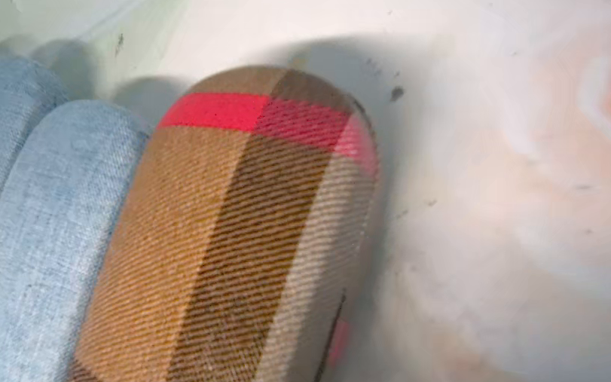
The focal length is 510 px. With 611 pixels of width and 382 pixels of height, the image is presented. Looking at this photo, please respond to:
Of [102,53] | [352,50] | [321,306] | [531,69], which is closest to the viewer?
[321,306]

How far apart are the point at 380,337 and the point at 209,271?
46 millimetres

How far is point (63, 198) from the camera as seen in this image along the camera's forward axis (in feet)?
0.44

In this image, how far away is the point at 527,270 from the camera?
116mm

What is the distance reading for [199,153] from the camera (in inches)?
4.46

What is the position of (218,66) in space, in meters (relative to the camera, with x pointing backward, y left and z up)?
(-0.174, 0.030, 0.037)

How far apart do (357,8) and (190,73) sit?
5.8 centimetres

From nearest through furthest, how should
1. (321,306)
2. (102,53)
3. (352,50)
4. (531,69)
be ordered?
(321,306) → (531,69) → (352,50) → (102,53)

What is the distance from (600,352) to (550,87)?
5.2 cm

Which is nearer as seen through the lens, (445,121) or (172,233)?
(172,233)

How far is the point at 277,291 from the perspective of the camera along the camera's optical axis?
0.10 m

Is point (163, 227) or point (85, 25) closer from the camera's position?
point (163, 227)

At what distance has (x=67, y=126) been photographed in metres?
0.15

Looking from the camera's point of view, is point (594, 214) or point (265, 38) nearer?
point (594, 214)

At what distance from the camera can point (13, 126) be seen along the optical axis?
16.2 cm

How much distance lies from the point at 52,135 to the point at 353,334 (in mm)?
105

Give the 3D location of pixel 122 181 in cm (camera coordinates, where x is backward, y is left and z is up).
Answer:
(-13.4, 5.0, 0.2)

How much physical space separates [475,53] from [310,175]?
0.180 feet

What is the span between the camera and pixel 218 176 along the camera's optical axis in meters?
0.11

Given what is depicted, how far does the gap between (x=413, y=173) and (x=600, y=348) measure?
5.1cm

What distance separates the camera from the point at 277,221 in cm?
10.1

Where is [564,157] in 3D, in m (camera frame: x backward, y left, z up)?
(-0.120, -0.051, 0.005)

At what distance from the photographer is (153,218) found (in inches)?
4.44
